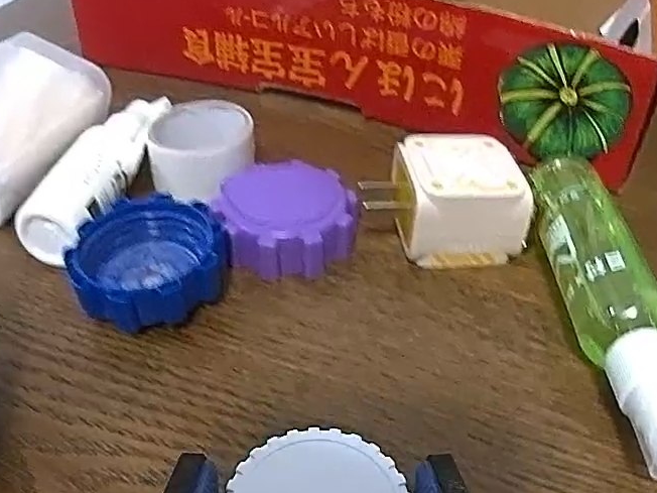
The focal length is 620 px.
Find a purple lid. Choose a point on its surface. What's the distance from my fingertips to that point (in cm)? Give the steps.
Where the fingertips would meet: pixel (322, 477), depth ≈ 12.9 cm
Purple lid: pixel (288, 218), depth ≈ 21.0 cm
Ahead = object depth − fingertip depth = 21.0 − 12.9 = 8.1 cm
Right of the fingertips ≈ -1.1 cm
Down from the fingertips ≈ -6.7 cm
Distance = √(ahead² + right² + down²) = √(8.1² + (-1.1)² + (-6.7)²) = 10.6 cm
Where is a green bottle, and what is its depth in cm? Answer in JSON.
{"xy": [614, 299], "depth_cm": 17.2}
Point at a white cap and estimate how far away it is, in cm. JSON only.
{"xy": [641, 363], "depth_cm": 15.9}
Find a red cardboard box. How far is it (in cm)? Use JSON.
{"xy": [428, 26], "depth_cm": 24.4}
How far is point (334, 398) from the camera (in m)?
0.179
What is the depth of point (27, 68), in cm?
24.1
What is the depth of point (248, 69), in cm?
30.2
